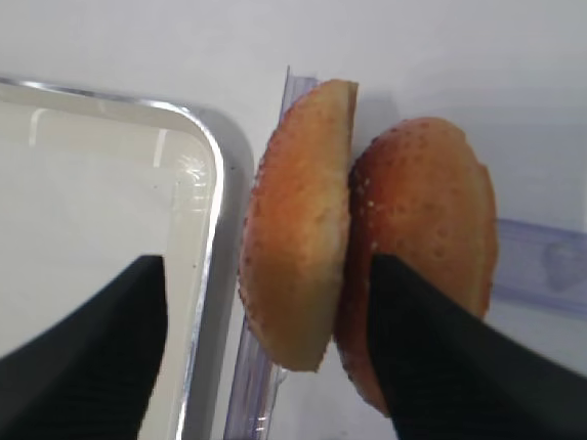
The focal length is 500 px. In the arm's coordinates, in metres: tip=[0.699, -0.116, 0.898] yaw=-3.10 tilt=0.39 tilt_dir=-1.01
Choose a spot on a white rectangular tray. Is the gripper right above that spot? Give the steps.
White rectangular tray: at (66, 182)
Spot straight below the gripper: (272, 278)
Gap right in the image ≈ -0.118 m
Gap up in the image ≈ 0.021 m
Image right, in the arm's axes = (cos(yaw), sin(yaw)) = (cos(-3.10), sin(-3.10)) = (-0.999, -0.042)
Image up, in the arm's axes = (-sin(yaw), cos(yaw)) = (0.042, -0.999)
Move = gap right * image right + gap up * image up = -0.118 * (-0.999, -0.042) + 0.021 * (0.042, -0.999) = (0.119, -0.016) m
New position = tip + move = (0.699, -0.116) + (0.119, -0.016) = (0.818, -0.132) m
Length of the move = sqrt(0.119^2 + (-0.016)^2) = 0.120 m
Lined up (within 0.02 m)? 0.120 >= 0.02, so no
